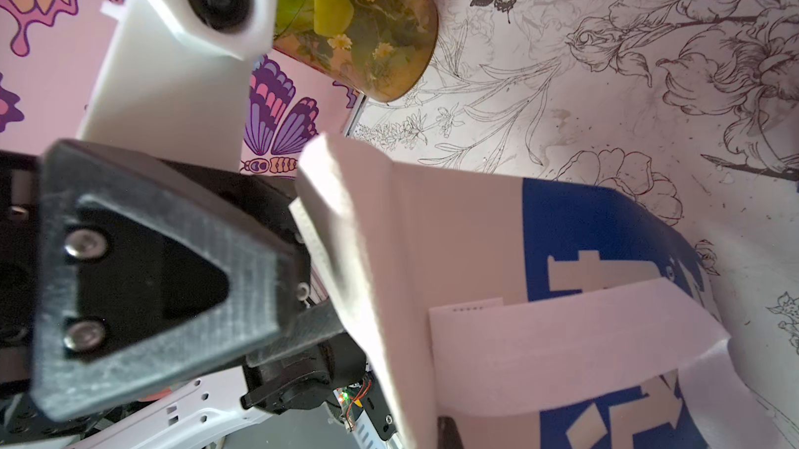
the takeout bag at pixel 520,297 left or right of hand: right
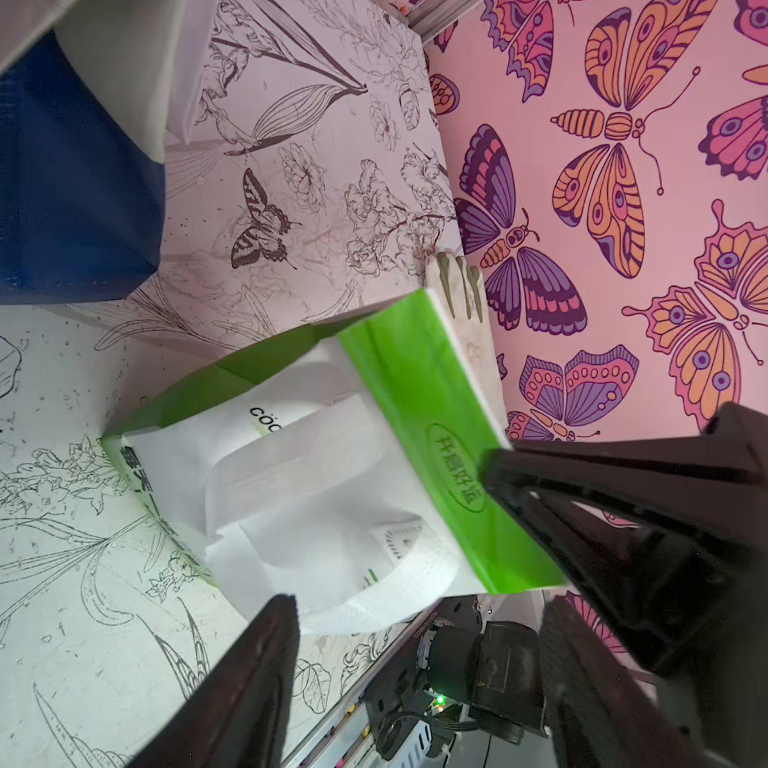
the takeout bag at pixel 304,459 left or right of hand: left
